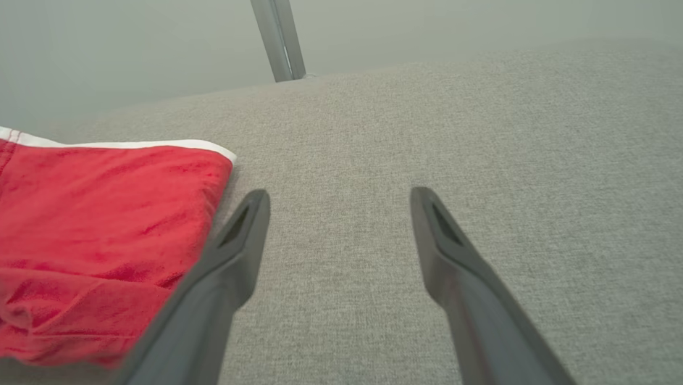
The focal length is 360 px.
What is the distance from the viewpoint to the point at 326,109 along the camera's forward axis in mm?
349

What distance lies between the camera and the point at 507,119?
0.940 feet

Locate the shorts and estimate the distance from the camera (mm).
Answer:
(66, 230), 202 mm

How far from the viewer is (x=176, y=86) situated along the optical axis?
0.790 meters

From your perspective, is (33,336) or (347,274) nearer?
(33,336)

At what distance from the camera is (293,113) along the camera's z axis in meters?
0.352

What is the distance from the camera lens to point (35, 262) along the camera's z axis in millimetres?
170

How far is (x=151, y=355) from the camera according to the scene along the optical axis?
6.2 centimetres

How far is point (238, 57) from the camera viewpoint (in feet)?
2.451

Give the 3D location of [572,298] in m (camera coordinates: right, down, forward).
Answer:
(0.110, 0.050, 0.176)

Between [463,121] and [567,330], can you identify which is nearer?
[567,330]

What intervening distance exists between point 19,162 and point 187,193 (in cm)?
11.9

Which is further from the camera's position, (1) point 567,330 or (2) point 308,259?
(2) point 308,259

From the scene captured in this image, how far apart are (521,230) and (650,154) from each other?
117 millimetres

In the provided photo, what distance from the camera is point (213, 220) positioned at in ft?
0.794

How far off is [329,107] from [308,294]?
207mm

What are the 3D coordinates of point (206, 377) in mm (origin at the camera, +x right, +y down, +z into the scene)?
(-25, 35, 68)

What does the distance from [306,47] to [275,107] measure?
16.90 inches
